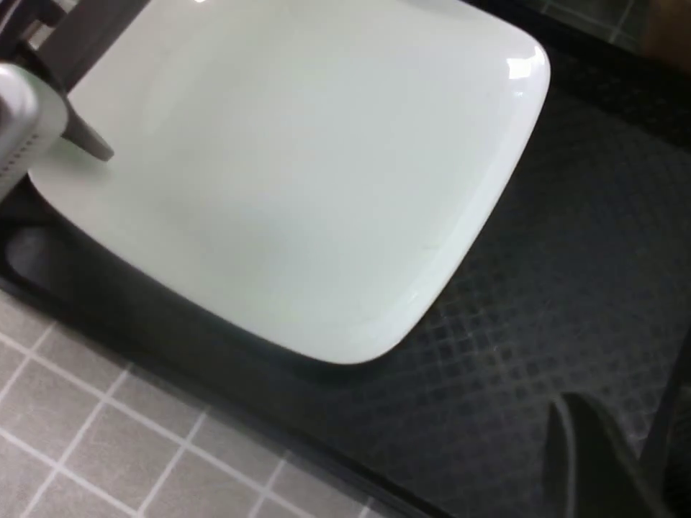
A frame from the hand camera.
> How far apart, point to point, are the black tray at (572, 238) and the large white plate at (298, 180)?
6 inches.
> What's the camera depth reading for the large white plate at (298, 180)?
15 inches.
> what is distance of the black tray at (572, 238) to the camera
15 inches.
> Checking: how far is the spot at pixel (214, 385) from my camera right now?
14 inches.
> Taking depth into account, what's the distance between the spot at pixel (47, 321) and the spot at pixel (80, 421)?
2 inches.
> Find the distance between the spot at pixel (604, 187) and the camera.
15 inches.
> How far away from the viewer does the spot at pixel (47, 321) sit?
14 inches.
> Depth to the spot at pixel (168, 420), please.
14 inches.
